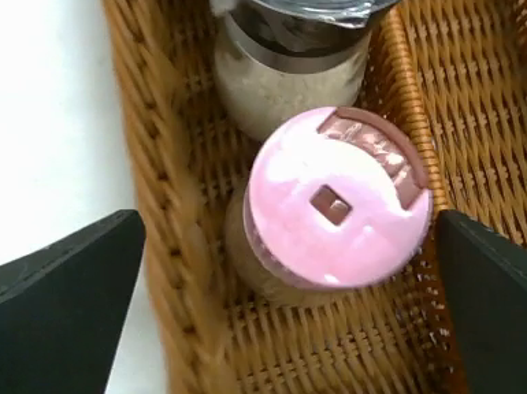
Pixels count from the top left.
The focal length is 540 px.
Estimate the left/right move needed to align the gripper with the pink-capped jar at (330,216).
1.1 cm right.
